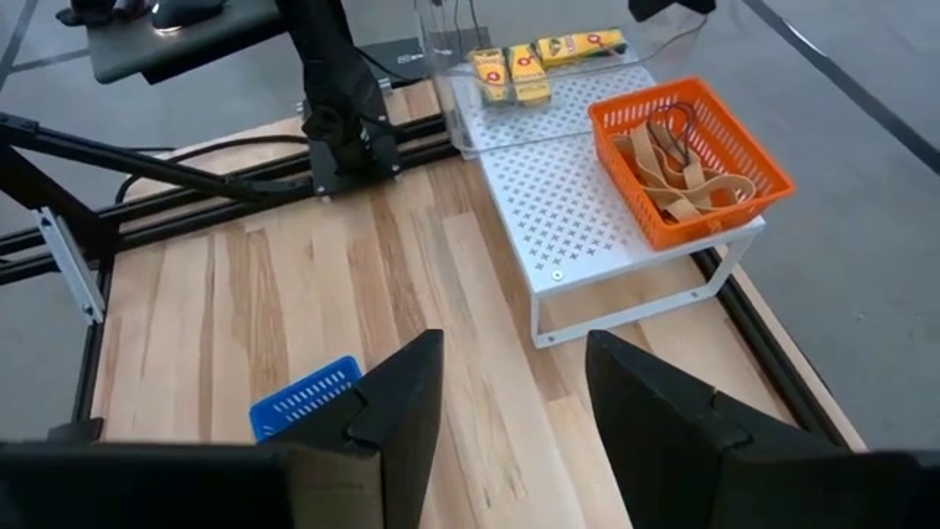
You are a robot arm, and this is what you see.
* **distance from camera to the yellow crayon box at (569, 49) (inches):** 22
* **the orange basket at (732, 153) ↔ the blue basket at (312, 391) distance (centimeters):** 46
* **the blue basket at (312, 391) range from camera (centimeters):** 48
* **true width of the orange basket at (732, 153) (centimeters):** 12
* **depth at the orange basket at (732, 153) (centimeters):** 42
